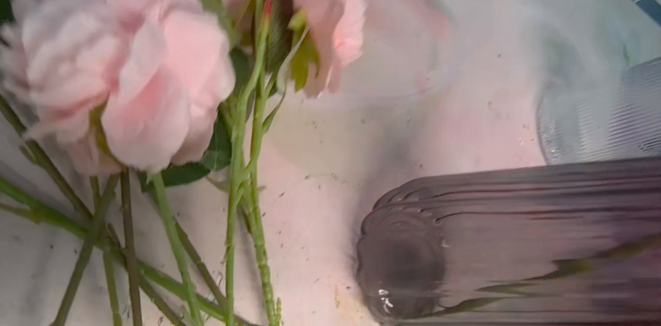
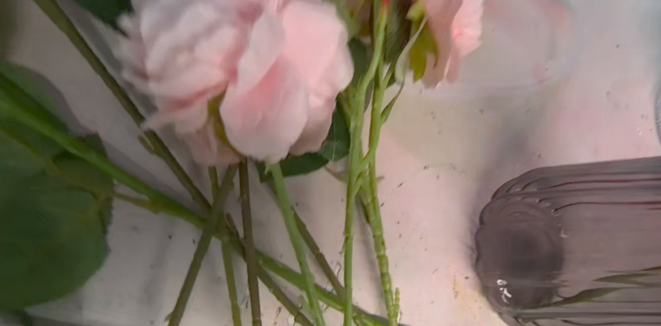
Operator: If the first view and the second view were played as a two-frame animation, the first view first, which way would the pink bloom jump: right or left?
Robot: right
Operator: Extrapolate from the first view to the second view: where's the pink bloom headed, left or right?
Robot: right
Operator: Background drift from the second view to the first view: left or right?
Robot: left
